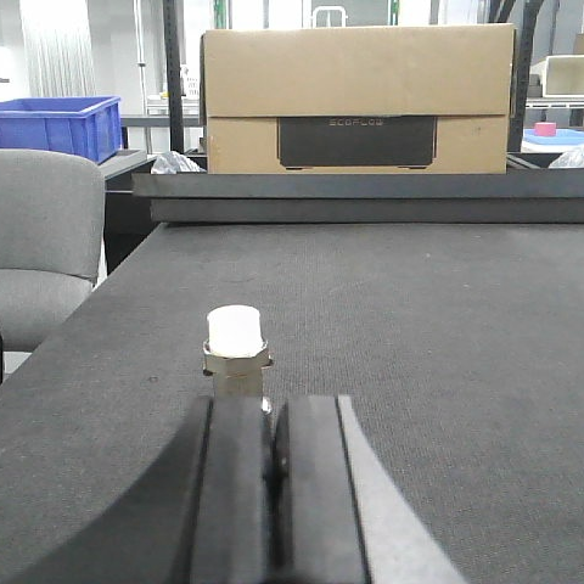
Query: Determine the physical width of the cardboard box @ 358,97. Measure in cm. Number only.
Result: 21.6
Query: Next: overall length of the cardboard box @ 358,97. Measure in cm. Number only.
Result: 46.4
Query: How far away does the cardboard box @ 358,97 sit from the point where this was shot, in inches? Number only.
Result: 36.5
